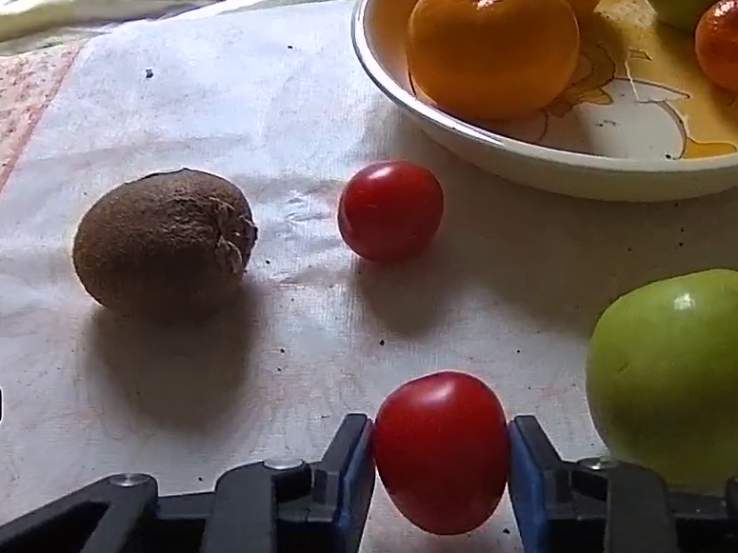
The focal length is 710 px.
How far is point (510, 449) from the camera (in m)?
0.129
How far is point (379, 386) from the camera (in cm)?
19.8
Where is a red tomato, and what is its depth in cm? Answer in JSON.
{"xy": [437, 437], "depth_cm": 12.9}
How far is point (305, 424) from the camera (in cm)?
19.2
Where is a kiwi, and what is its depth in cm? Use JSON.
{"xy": [163, 248], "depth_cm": 19.5}
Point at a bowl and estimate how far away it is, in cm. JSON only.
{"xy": [639, 128], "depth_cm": 25.3}
